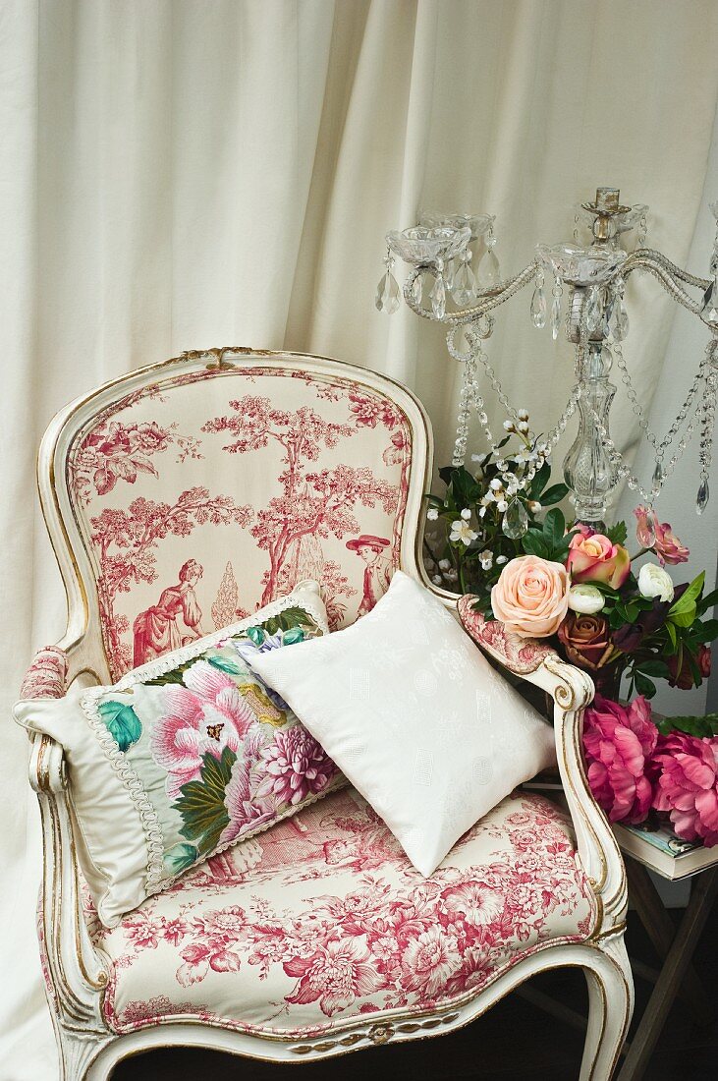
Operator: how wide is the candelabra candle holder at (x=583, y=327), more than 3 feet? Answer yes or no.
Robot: No.
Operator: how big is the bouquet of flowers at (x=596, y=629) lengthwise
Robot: 1.8 feet.
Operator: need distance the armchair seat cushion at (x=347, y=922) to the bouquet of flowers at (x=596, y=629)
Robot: 1.5 feet.
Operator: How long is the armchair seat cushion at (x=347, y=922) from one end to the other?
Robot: 1.7 feet.
